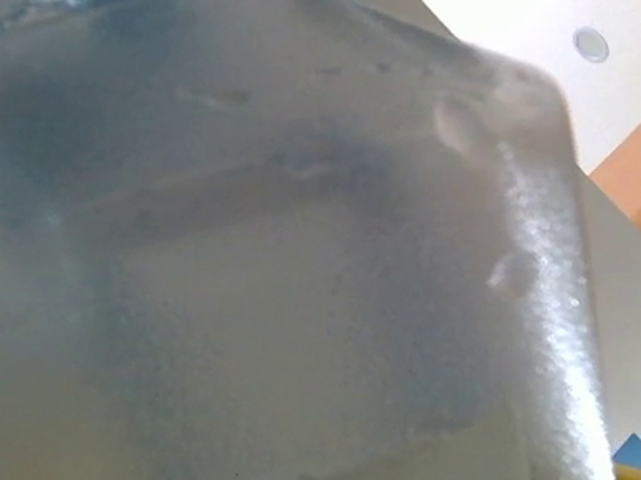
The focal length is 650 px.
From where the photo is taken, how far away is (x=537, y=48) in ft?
6.673

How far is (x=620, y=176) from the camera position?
1.448 m

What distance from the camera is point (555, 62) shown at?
2.027 meters

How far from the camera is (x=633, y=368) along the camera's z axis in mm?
751

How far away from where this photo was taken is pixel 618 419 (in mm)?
737

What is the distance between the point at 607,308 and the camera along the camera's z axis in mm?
763

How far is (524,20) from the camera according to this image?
2.052 m
